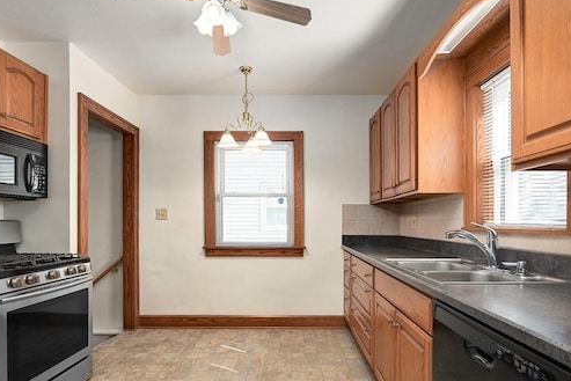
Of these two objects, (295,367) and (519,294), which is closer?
(519,294)

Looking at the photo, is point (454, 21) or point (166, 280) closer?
point (454, 21)

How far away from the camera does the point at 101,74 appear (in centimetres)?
313

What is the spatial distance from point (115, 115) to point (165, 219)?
1150 millimetres

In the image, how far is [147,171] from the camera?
3.81m

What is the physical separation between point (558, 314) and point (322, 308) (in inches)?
114

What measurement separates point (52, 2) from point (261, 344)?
9.80 feet

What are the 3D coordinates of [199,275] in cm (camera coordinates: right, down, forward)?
(-92, 90, 378)

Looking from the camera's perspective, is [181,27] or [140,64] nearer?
[181,27]

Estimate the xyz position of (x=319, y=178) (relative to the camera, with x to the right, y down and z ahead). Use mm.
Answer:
(346, -115, 3890)

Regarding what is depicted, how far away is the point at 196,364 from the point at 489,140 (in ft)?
8.66

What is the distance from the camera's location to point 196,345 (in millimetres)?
3201

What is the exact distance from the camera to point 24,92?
2.43 m

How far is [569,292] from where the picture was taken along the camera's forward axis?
1368 mm

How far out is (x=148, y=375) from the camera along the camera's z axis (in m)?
2.56

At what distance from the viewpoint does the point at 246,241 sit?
3.86 meters

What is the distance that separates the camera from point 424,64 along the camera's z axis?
244 centimetres

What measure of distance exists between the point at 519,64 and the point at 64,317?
269 cm

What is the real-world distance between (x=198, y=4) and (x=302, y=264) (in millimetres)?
2577

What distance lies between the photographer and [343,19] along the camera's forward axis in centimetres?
242

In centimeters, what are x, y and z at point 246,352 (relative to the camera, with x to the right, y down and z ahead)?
(-34, 140, 304)

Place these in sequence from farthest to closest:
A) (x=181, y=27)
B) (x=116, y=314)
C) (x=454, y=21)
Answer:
(x=116, y=314), (x=181, y=27), (x=454, y=21)

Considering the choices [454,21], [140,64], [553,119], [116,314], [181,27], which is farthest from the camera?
[116,314]
